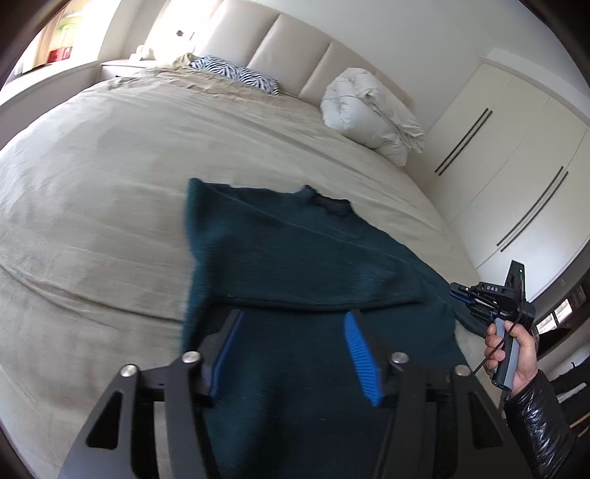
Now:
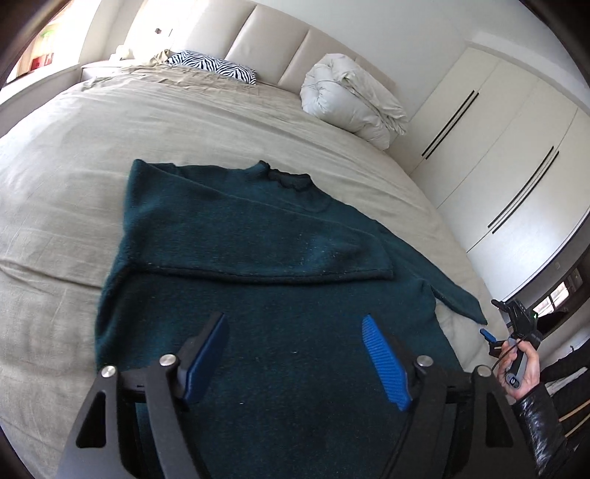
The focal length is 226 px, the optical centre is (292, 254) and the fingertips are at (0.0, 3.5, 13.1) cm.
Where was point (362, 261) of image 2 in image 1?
[398, 287]
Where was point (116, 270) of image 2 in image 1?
[197, 303]
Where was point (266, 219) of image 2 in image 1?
[321, 247]
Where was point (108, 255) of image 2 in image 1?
[178, 284]
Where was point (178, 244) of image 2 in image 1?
[253, 275]
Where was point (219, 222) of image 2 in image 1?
[284, 251]
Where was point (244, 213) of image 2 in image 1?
[303, 241]
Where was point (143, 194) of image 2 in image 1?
[208, 218]
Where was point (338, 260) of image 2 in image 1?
[382, 287]
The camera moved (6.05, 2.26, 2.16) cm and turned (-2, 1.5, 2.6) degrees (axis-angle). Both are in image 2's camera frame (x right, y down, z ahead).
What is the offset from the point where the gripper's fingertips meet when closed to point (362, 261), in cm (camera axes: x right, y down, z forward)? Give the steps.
In image 1: (398, 287)
Lens distortion: too large to triangulate
Depth by eye: about 29.9 cm
Right of the camera: about 9.6 cm
Down from the camera: about 0.9 cm
Offset = (right, down, depth) - fingertips = (9.6, 0.9, 29.9) - (0.0, 3.5, 13.1) = (9.6, -2.6, 16.8) cm
Would closing now pinch that exact spot? no
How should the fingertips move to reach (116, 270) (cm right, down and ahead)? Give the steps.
In image 1: (197, 303)
Lens distortion: too large to triangulate
Depth by eye: about 13.6 cm
Right of the camera: about -13.7 cm
Down from the camera: about 1.2 cm
Offset = (right, down, depth) - fingertips = (-13.7, 1.2, 13.6) - (0.0, 3.5, 13.1) = (-13.7, -2.3, 0.5) cm
Would closing now pinch that exact spot? no
